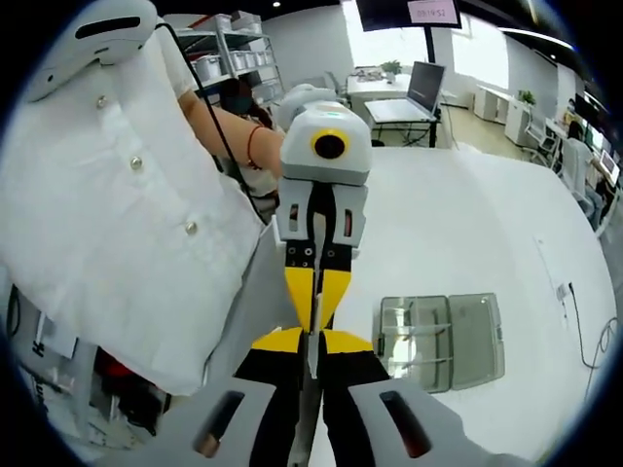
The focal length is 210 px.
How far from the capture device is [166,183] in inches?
6.20

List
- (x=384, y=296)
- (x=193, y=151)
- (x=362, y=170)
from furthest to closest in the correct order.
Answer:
(x=384, y=296), (x=193, y=151), (x=362, y=170)

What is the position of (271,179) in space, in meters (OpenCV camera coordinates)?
(-0.244, -0.342, 1.164)

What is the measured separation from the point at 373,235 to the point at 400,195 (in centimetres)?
17.1

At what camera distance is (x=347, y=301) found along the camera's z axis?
36.8 centimetres

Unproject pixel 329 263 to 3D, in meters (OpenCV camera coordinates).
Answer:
(0.013, 0.020, 0.156)

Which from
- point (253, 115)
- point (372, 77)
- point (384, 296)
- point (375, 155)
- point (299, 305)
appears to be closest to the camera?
point (299, 305)

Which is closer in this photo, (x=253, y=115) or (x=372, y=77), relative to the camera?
(x=253, y=115)

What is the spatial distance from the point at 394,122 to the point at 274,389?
86.0cm

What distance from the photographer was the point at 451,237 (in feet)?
1.316

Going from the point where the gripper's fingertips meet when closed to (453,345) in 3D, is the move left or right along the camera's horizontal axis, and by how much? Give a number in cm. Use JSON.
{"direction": "right", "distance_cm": 21.3}

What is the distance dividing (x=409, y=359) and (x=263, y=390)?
31.8 cm

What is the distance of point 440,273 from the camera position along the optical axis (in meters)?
0.354

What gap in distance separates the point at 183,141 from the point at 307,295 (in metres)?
0.206

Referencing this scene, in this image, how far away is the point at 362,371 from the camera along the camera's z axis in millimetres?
67

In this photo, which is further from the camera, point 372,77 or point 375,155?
point 372,77

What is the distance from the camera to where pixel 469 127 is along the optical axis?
2.419 m

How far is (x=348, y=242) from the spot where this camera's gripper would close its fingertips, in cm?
7.3

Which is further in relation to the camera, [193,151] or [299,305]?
[193,151]

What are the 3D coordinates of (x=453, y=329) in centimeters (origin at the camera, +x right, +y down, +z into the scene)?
(23.0, 15.0, 25.3)

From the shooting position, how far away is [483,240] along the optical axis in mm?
370

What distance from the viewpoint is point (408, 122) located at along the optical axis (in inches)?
25.81

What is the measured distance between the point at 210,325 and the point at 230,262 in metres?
0.077

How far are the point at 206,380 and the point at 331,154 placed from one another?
27.4 cm

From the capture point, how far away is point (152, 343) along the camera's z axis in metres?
0.128

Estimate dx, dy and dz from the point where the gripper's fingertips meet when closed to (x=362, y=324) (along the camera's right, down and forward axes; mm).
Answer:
(84, 92, 206)

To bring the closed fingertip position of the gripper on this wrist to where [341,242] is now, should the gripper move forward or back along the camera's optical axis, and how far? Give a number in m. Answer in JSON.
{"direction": "forward", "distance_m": 0.037}
